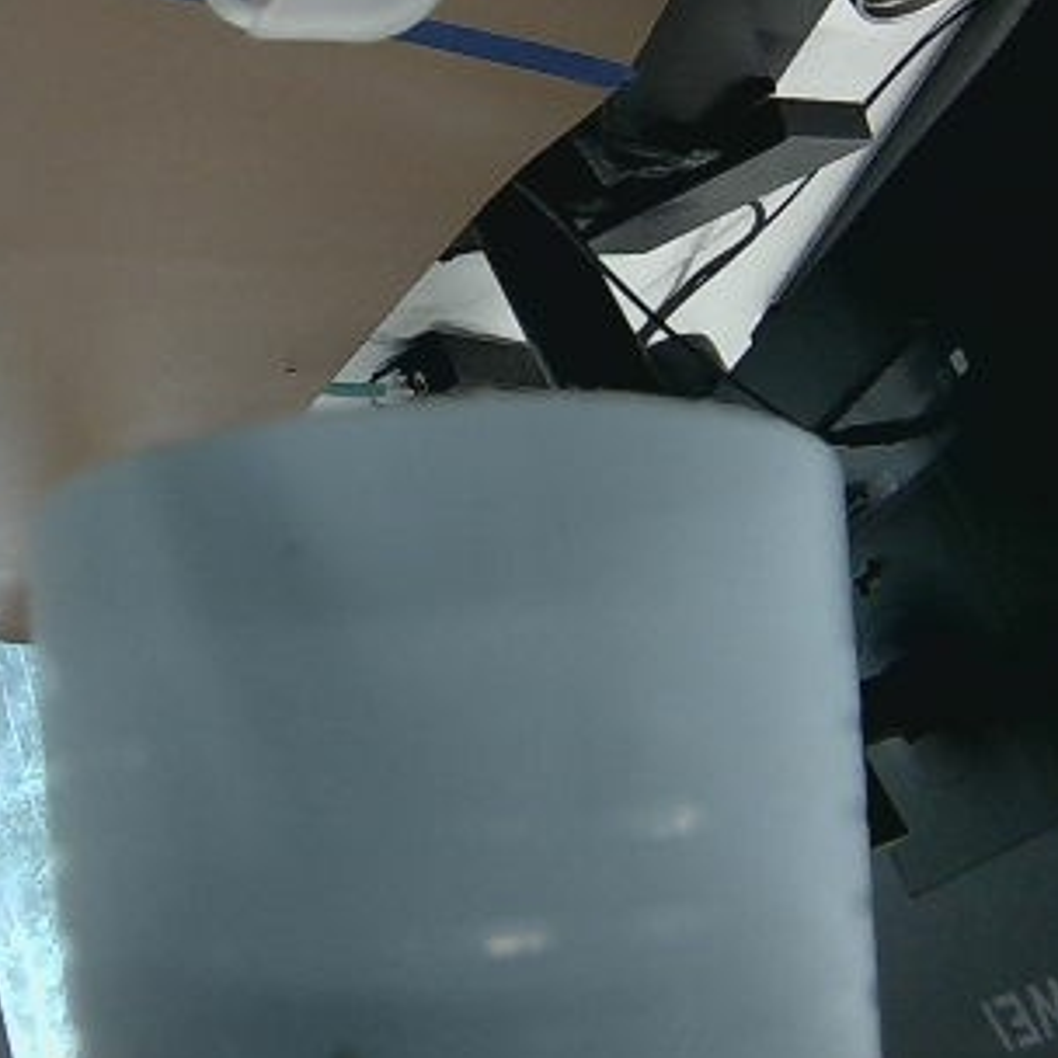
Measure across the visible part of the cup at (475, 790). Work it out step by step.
Real size ≈ 6.0 cm
Edge pixels: (53, 815), (859, 769)
Size in the image = √((859 − 53)² + (815 − 769)²) = 807 px
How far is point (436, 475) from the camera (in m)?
0.108
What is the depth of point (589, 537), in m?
0.108
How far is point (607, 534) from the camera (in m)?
0.108
